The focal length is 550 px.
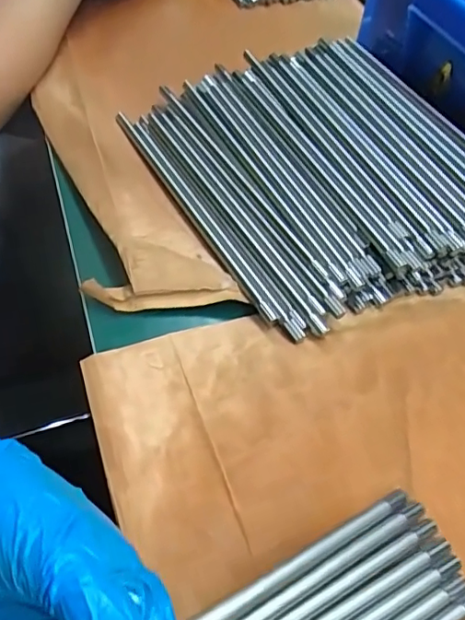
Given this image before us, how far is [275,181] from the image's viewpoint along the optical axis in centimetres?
45.1

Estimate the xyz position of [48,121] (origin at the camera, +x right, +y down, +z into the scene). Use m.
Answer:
(-0.154, -0.158, 0.444)

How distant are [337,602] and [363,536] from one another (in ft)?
0.106

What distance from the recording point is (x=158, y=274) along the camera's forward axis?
0.349 m

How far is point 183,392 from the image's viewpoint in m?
0.316

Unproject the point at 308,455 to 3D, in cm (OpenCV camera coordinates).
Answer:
(3.8, 7.5, 29.4)

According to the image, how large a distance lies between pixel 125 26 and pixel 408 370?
1.454 ft

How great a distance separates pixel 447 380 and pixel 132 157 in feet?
0.896

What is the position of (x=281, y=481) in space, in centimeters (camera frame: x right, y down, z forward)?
(2.4, 8.6, 28.7)

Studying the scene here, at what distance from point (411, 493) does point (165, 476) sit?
126mm

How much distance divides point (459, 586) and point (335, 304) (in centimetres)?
15.2

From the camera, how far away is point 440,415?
32.3 centimetres

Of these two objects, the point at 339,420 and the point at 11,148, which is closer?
the point at 339,420

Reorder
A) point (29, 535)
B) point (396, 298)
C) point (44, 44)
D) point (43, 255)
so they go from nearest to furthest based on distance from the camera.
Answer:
point (29, 535), point (396, 298), point (44, 44), point (43, 255)

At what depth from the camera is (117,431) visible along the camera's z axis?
302 millimetres

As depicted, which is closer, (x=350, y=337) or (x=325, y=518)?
(x=325, y=518)

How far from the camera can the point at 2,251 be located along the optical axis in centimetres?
63.8

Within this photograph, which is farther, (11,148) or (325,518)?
(11,148)

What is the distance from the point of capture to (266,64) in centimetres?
46.6

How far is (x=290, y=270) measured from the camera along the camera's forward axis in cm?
36.0

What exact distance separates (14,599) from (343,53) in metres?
0.463

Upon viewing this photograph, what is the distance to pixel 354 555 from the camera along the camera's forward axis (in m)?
0.266

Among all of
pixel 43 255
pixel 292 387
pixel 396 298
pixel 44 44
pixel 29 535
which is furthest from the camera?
pixel 43 255
